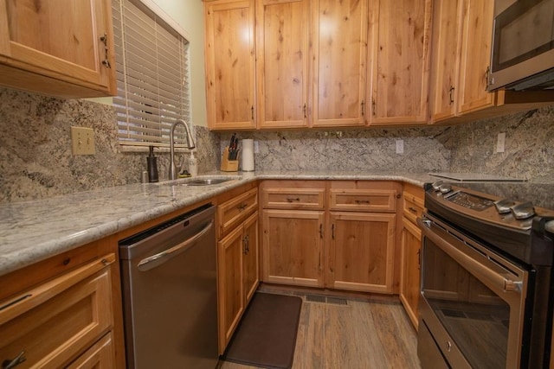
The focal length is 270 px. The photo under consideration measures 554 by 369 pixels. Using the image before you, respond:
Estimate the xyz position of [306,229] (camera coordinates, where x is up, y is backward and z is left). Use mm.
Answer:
(-352, -2141, -234)

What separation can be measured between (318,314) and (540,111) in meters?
1.76

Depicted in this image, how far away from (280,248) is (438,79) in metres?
1.72

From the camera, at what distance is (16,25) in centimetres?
73

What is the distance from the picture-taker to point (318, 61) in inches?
87.4

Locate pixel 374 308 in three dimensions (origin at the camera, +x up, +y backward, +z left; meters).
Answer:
(-0.90, -1.98, -0.70)

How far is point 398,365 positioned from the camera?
144 cm

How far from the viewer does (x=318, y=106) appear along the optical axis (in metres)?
2.27

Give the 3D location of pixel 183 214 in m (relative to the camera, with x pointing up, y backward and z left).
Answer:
(-0.12, -1.08, 0.37)

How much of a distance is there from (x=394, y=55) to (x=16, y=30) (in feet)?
7.22

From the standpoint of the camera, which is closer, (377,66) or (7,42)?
(7,42)

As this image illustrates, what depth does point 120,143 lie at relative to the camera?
58.6 inches

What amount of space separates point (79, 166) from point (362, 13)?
7.13ft

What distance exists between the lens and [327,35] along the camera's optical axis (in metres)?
2.19

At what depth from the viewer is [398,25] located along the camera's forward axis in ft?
6.84

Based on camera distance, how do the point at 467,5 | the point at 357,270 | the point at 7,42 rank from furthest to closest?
the point at 357,270 → the point at 467,5 → the point at 7,42

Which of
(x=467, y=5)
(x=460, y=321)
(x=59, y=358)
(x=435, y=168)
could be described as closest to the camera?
(x=59, y=358)

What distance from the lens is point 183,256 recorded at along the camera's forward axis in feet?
3.37

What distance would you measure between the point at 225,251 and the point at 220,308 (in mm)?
278

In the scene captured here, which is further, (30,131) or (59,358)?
(30,131)

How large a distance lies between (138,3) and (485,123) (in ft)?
7.92

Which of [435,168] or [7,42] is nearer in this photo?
[7,42]

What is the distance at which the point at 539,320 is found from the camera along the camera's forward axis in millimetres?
686
